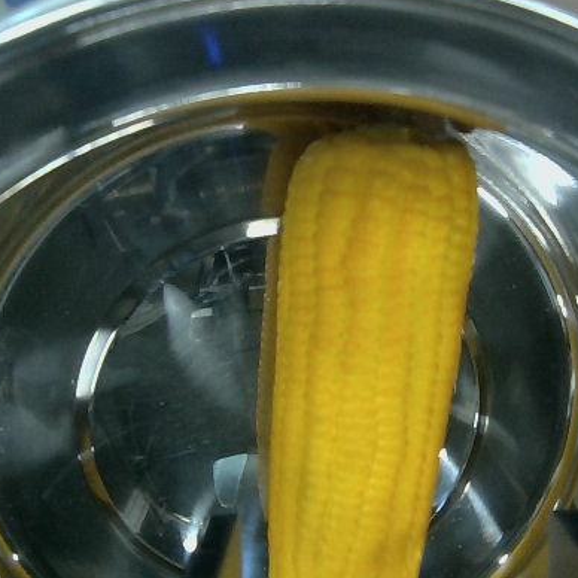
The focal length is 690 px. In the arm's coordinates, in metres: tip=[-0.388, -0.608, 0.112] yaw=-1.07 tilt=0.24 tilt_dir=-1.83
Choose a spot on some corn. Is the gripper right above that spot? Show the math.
Corn: pixel (379, 240)
Where the gripper would land: (384, 526)
Gap right in the image ≈ -0.002 m
Gap up in the image ≈ 0.071 m
Image right, in the arm's axes = (cos(yaw), sin(yaw)) = (cos(-1.07), sin(-1.07)) = (0.480, -0.877)
Image up, in the arm's axes = (-sin(yaw), cos(yaw)) = (0.877, 0.480)
Move = gap right × image right + gap up × image up = -0.002 × (0.480, -0.877) + 0.071 × (0.877, 0.480) = (0.061, 0.036) m
Goal = tip + move = (-0.388, -0.608) + (0.061, 0.036) = (-0.327, -0.572) m
Length of the move = √(0.061² + 0.036²) = 0.071 m
Lined up (within 0.02 m)? 0.071 ≥ 0.02, so no
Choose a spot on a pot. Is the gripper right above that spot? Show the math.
Pot: pixel (67, 225)
Where the gripper would land: (384, 526)
Gap right in the image ≈ -0.079 m
Gap up in the image ≈ 0.065 m
Image right, in the arm's axes = (cos(yaw), sin(yaw)) = (cos(-1.07), sin(-1.07)) = (0.480, -0.877)
Image up, in the arm's axes = (-sin(yaw), cos(yaw)) = (0.877, 0.480)
Move = gap right × image right + gap up × image up = -0.079 × (0.480, -0.877) + 0.065 × (0.877, 0.480) = (0.019, 0.100) m
Goal = tip + move = (-0.388, -0.608) + (0.019, 0.100) = (-0.369, -0.508) m
Length of the move = √(0.019² + 0.100²) = 0.102 m
Lined up (within 0.02 m)? 0.102 ≥ 0.02, so no
